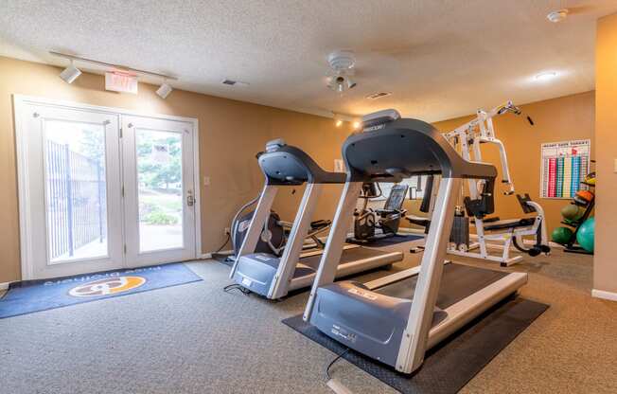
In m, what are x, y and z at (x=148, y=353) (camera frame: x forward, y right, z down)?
(1.96, -1.04, 1.02)

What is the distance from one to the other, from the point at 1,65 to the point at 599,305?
6.26m

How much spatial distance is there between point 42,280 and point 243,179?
2820mm

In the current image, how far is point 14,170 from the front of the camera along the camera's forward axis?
3.34m

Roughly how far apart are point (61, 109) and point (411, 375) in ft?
14.6

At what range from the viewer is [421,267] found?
175 cm

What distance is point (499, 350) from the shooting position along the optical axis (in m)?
1.90

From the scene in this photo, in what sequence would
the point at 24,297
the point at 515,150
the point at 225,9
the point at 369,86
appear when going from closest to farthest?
the point at 225,9
the point at 24,297
the point at 369,86
the point at 515,150

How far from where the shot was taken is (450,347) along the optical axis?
1.95 metres

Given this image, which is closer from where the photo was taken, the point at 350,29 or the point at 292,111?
the point at 350,29

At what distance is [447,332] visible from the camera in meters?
1.88

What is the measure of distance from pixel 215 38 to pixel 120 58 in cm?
124

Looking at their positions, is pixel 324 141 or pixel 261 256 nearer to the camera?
pixel 261 256

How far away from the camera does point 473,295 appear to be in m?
2.34

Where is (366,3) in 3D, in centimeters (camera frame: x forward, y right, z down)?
(241, 47, -155)

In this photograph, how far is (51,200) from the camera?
11.7 feet

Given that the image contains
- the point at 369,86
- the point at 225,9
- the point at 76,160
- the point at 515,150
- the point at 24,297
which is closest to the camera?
the point at 225,9

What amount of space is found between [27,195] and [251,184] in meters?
2.79

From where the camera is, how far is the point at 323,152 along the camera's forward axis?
20.2 feet

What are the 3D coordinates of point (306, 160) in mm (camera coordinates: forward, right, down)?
(2748, -22, -332)

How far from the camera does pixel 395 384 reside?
162 centimetres

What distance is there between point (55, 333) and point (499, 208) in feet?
21.6

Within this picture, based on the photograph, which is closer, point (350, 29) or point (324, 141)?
point (350, 29)
